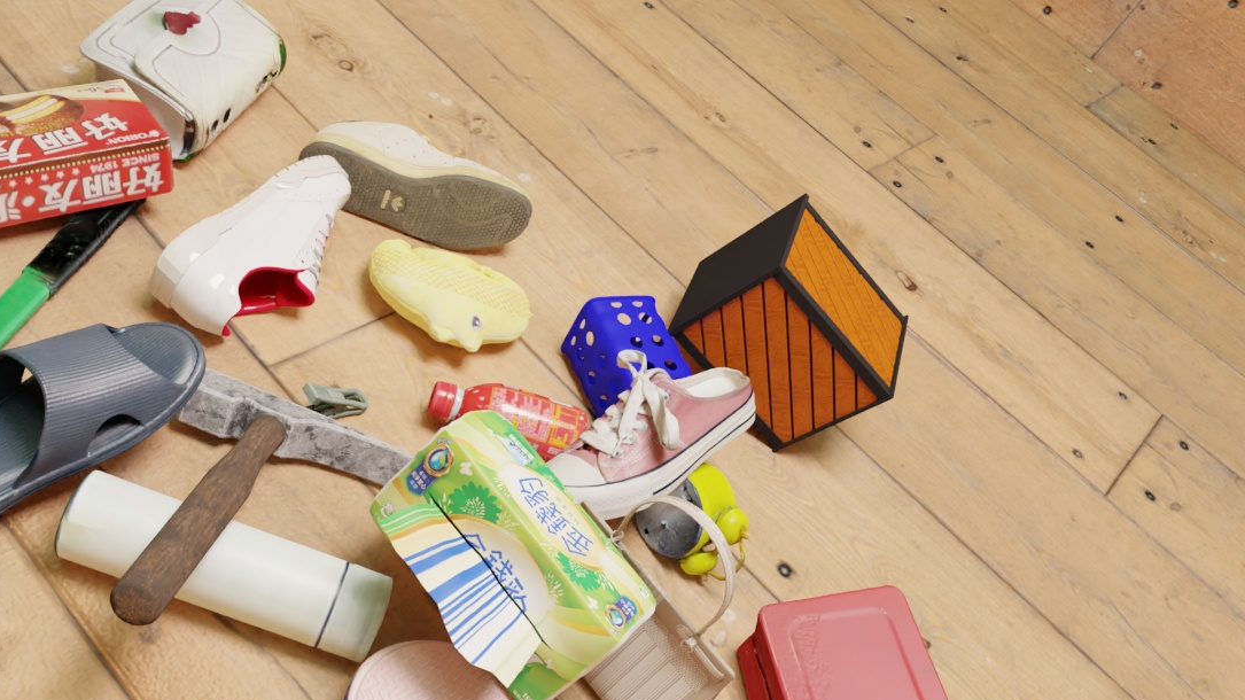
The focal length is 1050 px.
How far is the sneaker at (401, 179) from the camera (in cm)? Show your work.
Edge pixels: (305, 145), (525, 229)
Real span across the view ≈ 24.6 cm
Apparent span = √((525 − 305)² + (229 − 145)²) = 235 px
Depth = focal length × real span ÷ apparent span = 1050 × 24.6 ÷ 235 = 109.9 cm
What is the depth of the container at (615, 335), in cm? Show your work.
Edge pixels: (587, 301), (629, 388)
Real span across the view ≈ 9.4 cm
Apparent span = √((629 − 587)² + (388 − 301)²) = 97 px
Depth = focal length × real span ÷ apparent span = 1050 × 9.4 ÷ 97 = 101.8 cm
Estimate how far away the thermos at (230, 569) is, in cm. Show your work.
Edge pixels: (66, 507), (383, 620)
Real span across the view ≈ 24.1 cm
Apparent span = √((383 − 66)² + (620 − 507)²) = 337 px
Depth = focal length × real span ÷ apparent span = 1050 × 24.1 ÷ 337 = 75.1 cm
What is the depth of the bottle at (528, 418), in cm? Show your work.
Edge pixels: (432, 388), (579, 437)
Real span across the view ≈ 13.7 cm
Apparent span = √((579 − 432)² + (437 − 388)²) = 155 px
Depth = focal length × real span ÷ apparent span = 1050 × 13.7 ÷ 155 = 92.8 cm
